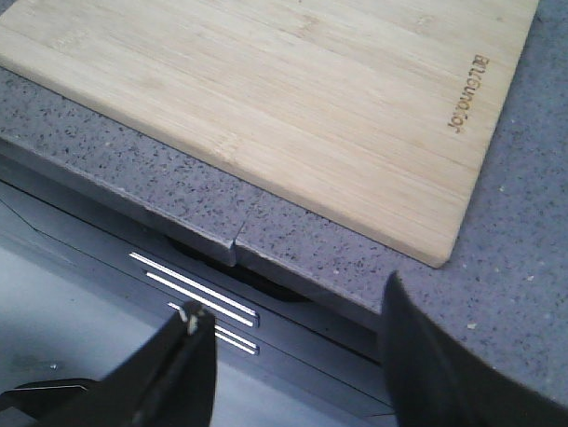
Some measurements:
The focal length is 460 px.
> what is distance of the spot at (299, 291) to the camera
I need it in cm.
It's 29.0 centimeters away.
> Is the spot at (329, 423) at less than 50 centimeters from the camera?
no
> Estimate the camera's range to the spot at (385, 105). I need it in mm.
295 millimeters from the camera.
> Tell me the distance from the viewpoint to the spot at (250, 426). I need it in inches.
Somewhere near 42.0 inches.
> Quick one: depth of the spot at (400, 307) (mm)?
I'd say 104 millimeters.
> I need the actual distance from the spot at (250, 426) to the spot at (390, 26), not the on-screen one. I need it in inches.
Close to 38.6 inches.
